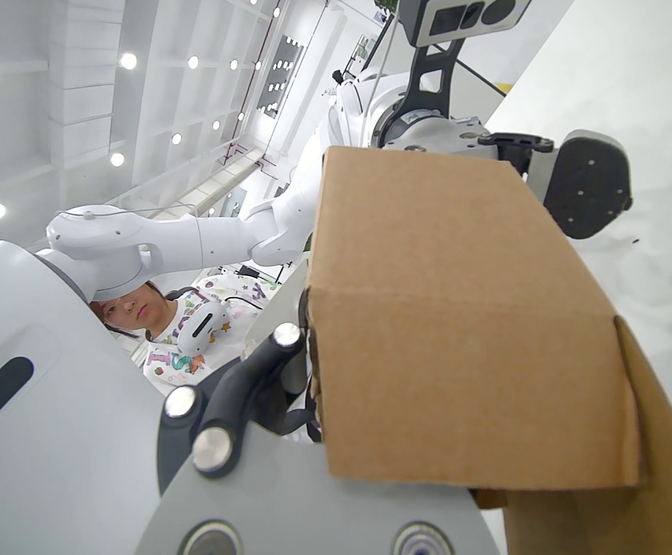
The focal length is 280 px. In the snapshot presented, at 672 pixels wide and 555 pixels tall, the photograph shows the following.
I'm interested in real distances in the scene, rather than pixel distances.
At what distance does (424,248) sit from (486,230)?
0.024 m

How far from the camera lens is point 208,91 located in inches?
206.03

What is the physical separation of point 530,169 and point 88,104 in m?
5.908

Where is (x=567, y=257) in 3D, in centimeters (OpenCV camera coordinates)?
(6.8, -0.6, 7.8)

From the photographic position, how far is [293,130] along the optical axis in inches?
239.95

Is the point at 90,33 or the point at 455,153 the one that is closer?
the point at 455,153

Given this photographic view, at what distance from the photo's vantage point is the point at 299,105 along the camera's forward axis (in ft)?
19.202

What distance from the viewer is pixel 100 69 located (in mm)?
3626

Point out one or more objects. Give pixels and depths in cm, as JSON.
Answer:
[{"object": "carton", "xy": [463, 332], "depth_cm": 6.5}]

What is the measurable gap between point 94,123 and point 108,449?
228.57 inches

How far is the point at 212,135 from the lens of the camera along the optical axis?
19.786ft

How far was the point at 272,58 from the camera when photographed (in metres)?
5.693

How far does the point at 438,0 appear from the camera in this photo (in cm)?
12.1

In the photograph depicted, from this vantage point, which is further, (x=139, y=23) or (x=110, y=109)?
(x=110, y=109)

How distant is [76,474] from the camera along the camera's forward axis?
0.781 ft

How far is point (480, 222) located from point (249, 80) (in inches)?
303.77

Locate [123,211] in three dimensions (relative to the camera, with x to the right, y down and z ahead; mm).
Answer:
(-315, -96, 392)

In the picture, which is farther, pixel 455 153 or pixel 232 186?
pixel 232 186
